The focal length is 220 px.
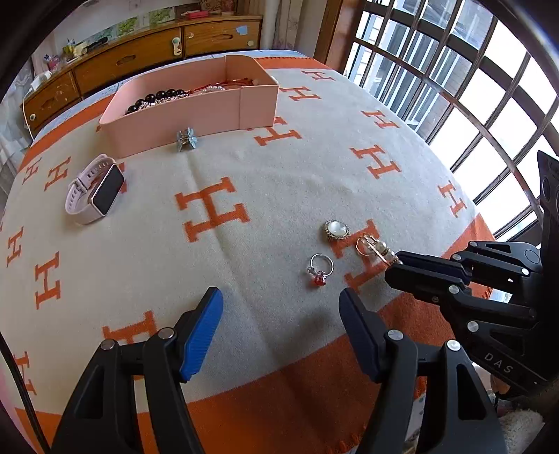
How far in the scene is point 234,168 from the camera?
0.560 feet

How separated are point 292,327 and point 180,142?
0.579 ft

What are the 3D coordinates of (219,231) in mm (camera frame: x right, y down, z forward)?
(-40, -4, 144)

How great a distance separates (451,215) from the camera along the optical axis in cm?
18.6

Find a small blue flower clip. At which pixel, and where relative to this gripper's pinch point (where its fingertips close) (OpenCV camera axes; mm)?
[187, 138], offset (-82, -124, 37)

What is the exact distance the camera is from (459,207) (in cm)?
19.6

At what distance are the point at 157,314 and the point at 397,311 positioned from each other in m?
0.16

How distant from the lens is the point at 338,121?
8.98 inches

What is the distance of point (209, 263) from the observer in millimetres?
133

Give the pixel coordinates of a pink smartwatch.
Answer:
(94,190)

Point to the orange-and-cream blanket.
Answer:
[244,181]

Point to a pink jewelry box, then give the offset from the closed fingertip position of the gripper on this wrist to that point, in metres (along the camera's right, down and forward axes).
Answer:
(196,104), offset (-0.073, -0.152, 0.024)

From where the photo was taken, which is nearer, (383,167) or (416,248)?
(416,248)

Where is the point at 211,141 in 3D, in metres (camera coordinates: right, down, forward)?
(-0.064, -0.091, 0.185)

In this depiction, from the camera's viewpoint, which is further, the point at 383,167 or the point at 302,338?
the point at 383,167

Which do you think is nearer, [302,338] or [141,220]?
[302,338]

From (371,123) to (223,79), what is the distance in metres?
0.21

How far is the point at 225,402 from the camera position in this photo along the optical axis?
3.73 inches

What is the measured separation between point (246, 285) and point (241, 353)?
0.138ft

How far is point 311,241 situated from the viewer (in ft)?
0.49

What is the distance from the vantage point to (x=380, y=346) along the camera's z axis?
6.8 centimetres
